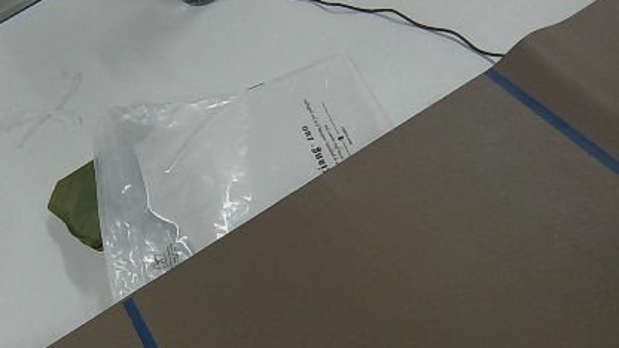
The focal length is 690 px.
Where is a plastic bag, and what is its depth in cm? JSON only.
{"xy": [188, 171], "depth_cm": 77.9}
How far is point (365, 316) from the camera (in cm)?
54.6
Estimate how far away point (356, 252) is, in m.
0.581
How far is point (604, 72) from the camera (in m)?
0.625
